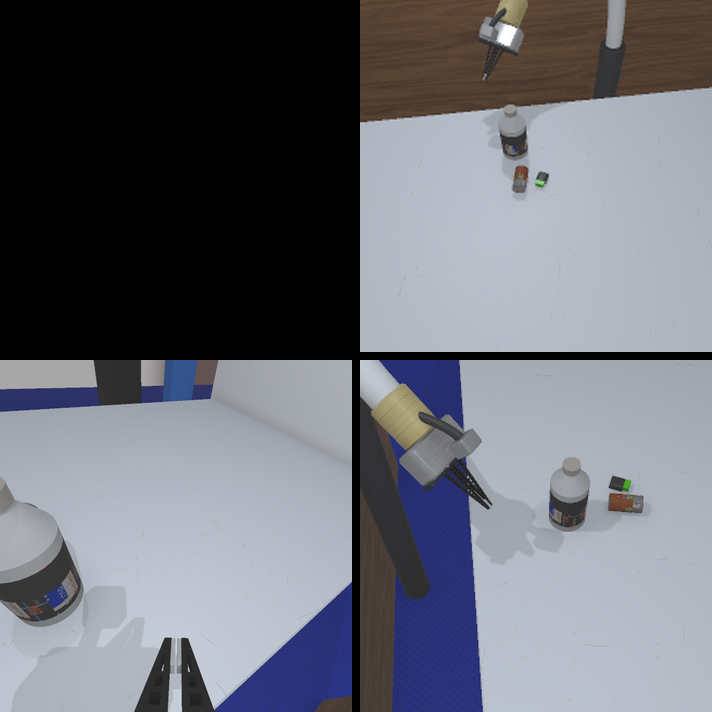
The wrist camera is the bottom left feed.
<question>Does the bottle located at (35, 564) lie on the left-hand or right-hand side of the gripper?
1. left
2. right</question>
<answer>1.</answer>
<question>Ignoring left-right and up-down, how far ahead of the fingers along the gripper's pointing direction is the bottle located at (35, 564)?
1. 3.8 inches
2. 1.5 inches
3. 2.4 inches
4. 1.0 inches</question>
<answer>3.</answer>
